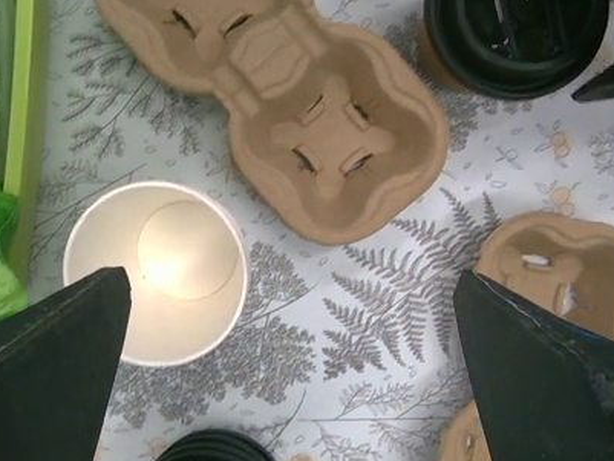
Comparing point column 78, row 51 and point column 195, row 88, the more distant object is point column 78, row 51.
Point column 48, row 118 appears at a camera distance of 14.8 inches.
The distance separating point column 195, row 88 and point column 461, row 209 is roughly 7.3 inches.
Looking through the camera, point column 486, row 163 is about 15.2 inches away.
From point column 48, row 118 to point column 391, row 262 it is 9.3 inches.
The real-world distance between point column 78, row 51 and point column 486, row 163 is approximately 10.6 inches.
